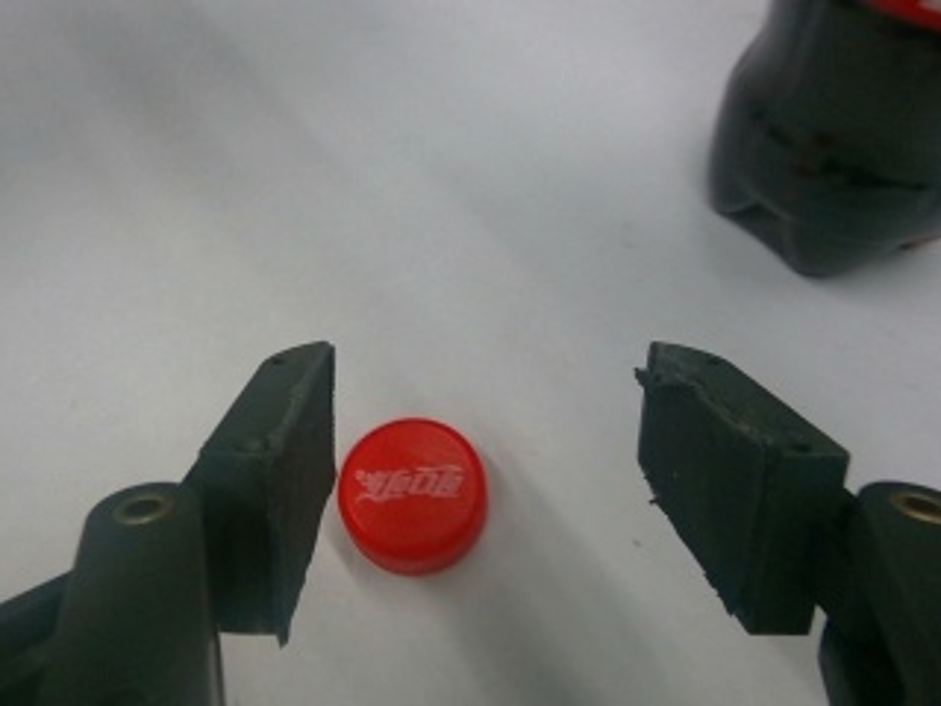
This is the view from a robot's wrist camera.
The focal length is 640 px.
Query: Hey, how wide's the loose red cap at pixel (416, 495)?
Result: Somewhere near 2.8 cm.
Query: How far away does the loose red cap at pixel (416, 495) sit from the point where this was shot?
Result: That's 12.2 cm.
